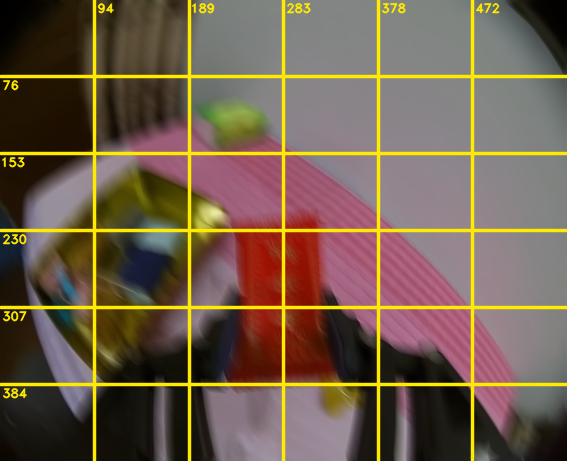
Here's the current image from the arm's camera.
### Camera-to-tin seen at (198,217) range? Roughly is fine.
298mm.

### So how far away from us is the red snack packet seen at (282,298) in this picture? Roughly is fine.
119mm.

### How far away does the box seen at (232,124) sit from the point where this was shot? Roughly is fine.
383mm.

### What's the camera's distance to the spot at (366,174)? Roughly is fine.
399mm.

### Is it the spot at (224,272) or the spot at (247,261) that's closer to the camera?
The spot at (247,261).

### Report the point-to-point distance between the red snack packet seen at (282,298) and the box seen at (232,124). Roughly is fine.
386mm.

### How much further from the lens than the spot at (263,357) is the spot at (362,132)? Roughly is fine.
257mm.

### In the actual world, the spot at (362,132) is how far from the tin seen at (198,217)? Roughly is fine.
326mm.

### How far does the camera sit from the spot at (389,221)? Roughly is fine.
413mm.

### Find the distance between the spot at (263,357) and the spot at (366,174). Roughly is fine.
397mm.

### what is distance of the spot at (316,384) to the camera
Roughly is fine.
211mm.

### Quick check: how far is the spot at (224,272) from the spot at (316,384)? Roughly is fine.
178mm.

